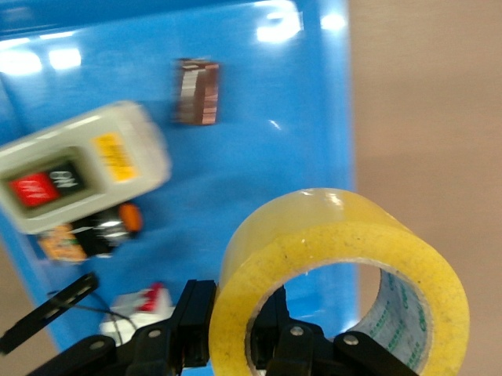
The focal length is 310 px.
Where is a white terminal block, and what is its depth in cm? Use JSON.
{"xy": [65, 172], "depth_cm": 18.4}
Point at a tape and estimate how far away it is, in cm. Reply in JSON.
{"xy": [306, 230], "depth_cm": 10.1}
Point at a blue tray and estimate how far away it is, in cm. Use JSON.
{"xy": [75, 56], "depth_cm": 21.0}
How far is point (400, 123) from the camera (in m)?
0.249
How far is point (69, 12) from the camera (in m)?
0.192
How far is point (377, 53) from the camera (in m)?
0.228
